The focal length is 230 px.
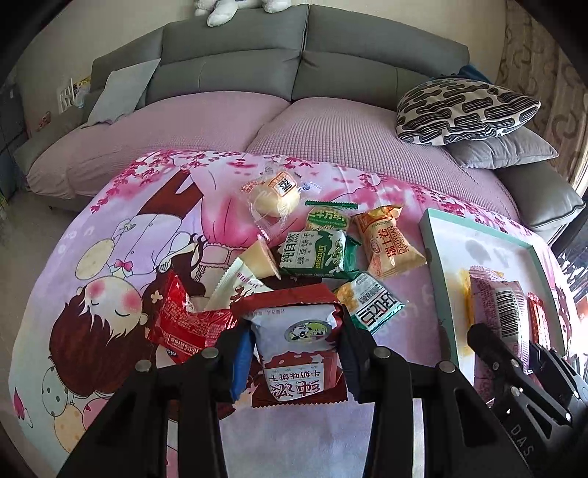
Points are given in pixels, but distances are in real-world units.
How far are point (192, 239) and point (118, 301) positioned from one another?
11.2 cm

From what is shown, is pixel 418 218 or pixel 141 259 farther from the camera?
pixel 418 218

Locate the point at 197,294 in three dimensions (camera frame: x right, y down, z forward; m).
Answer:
(-0.094, 0.041, 0.207)

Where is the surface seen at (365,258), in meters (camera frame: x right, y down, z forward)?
(0.081, 0.006, 0.246)

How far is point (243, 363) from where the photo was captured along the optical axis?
8.3cm

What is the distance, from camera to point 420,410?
142 millimetres

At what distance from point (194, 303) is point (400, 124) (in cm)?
58.2

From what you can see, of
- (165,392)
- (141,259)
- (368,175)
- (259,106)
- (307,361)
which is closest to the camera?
(165,392)

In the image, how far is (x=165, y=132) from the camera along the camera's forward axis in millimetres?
481

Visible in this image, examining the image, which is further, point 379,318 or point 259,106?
point 259,106

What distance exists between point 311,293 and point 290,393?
6.2cm

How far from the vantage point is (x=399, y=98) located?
0.65 meters

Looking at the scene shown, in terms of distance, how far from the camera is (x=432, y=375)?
65 mm

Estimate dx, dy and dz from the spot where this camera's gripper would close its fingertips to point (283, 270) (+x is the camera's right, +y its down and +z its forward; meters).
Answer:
(-0.009, -0.018, 0.087)

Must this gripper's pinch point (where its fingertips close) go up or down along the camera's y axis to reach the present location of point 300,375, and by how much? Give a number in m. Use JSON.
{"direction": "down", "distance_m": 0.030}

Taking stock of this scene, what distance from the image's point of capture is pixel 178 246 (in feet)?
0.75

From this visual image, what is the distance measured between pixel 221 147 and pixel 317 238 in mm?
363

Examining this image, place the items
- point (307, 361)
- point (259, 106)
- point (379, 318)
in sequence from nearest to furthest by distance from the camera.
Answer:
1. point (307, 361)
2. point (379, 318)
3. point (259, 106)

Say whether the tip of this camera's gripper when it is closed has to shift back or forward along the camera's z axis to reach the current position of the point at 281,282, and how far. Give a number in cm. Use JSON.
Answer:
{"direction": "forward", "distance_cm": 9.1}

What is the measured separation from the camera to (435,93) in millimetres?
392

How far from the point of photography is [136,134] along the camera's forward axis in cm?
49.5

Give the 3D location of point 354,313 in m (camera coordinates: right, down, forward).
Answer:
(0.051, 0.050, 0.177)

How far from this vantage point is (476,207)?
330 mm

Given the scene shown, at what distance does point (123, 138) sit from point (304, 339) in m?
0.78

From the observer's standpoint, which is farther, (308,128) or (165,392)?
(308,128)

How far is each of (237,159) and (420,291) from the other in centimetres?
34.5

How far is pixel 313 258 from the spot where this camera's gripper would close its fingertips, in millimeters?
78
